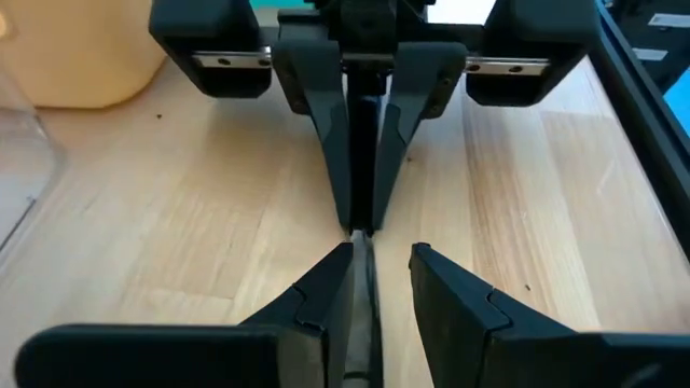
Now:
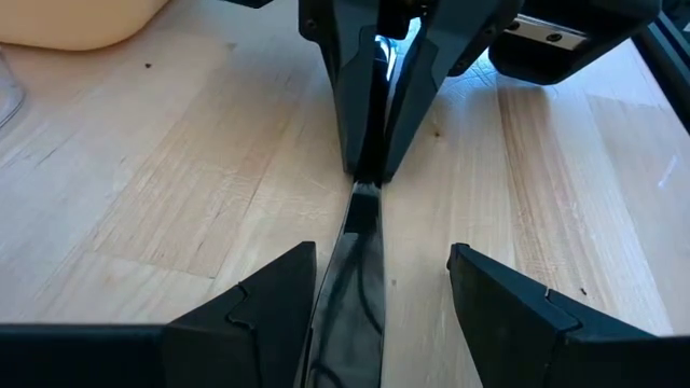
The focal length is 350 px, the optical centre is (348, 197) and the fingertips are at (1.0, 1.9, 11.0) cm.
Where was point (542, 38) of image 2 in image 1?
[505, 71]
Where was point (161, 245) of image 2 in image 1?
[187, 274]
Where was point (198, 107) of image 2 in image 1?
[205, 152]
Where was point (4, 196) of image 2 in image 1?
[61, 242]
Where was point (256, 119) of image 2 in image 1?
[254, 159]
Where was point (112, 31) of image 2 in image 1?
[126, 87]
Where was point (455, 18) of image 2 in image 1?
[410, 80]
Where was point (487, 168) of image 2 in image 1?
[452, 186]
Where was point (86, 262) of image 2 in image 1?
[131, 292]
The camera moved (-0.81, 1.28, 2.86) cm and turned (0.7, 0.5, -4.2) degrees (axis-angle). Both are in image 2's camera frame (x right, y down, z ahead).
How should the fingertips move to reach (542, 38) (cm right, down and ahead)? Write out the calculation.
Match in image 1: (505, 71)
Lens distortion: small
Corrected for the turn = (505, 71) rotated by (-0.7, -0.5, 4.2) degrees = (509, 88)
Disparity in y = 88 − 38 = 50 px
Pixels from centre = 88 − 197 = -109 px
Depth = (focal length × move down − pixels from centre × move ahead) ÷ disparity = (350 × 1.28 − (-109) × 2.86) ÷ 50 = (448 − (-311.74)) ÷ 50 = 759.74 ÷ 50 = 15.2 cm
Right of the camera ≈ 8.6 cm
Down from the camera ≈ -7.0 cm
From the fingertips = (right, down, depth) − fingertips = (8.6, -7.0, 15.2) − (1.0, 1.9, 11.0) = (7.6, -8.9, 4.2) cm
Is that point where the fingertips would close? no
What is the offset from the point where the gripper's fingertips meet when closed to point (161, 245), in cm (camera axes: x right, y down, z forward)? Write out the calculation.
Match in image 1: (187, 274)
Lens distortion: small
Corrected for the turn = (187, 274) rotated by (-0.7, -0.5, 4.2) degrees = (177, 267)
Disparity in y = 267 − 245 = 22 px
Pixels from centre = 267 − 197 = 70 px
Depth = (focal length × move down − pixels from centre × move ahead) ÷ disparity = (350 × 1.28 − 70 × 2.86) ÷ 22 = (448 − 200.2) ÷ 22 = 247.8 ÷ 22 = 11.3 cm
Right of the camera = (x − centre x) × depth ÷ focal length = (161 − 348) × 11.3 ÷ 350 = -6.0 cm
Down from the camera = (y − centre y) × depth ÷ focal length = (245 − 197) × 11.3 ÷ 350 = 1.5 cm
From the fingertips = (right, down, depth) − fingertips = (-6.0, 1.5, 11.3) − (1.0, 1.9, 11.0) = (-7.0, -0.4, 0.3) cm
Is that point where the fingertips would close? no
